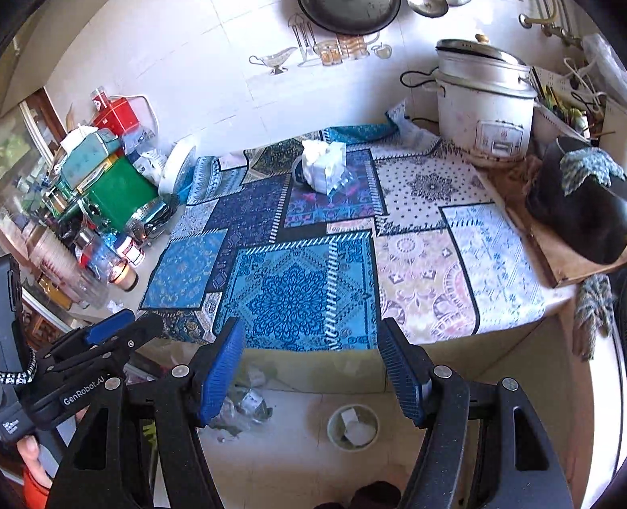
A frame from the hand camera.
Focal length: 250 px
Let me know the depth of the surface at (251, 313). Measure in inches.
14.2
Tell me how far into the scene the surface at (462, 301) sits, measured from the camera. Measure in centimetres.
28.2
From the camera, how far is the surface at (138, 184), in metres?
0.607
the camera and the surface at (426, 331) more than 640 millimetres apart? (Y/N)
N
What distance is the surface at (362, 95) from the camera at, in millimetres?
554
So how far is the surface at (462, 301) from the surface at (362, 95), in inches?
22.1
